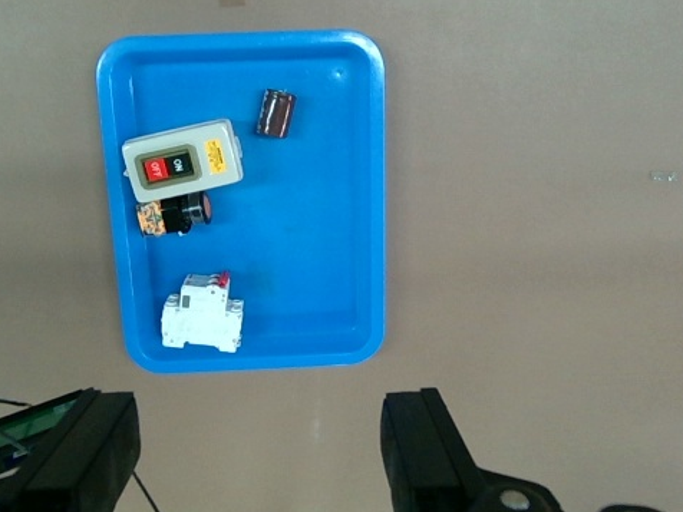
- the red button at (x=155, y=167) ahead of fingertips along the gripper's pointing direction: 33.8 centimeters.
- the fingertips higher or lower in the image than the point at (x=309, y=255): Lower.
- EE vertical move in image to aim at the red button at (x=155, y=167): Up.
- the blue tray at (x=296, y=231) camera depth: 57.0 centimeters.
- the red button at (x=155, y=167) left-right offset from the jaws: 11.5 centimeters to the left.
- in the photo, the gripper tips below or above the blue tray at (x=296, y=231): Below.
